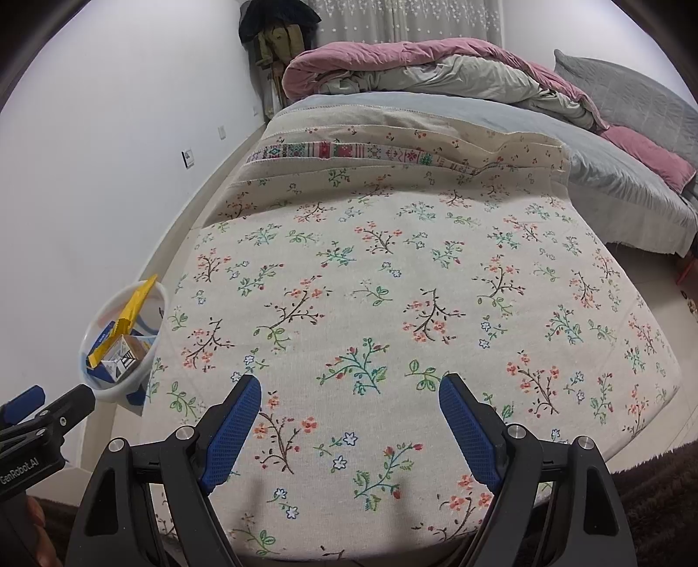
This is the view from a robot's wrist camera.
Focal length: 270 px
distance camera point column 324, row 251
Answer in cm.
Looks like 28.6 cm.
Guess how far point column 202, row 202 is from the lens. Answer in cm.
Around 110.1 cm.
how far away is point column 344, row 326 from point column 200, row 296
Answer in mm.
Roughly 164 mm.
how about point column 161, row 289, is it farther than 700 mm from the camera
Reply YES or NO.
NO
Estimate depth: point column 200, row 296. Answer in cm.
It's roughly 25.9 cm from the lens.
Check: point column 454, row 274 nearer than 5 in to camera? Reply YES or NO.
NO
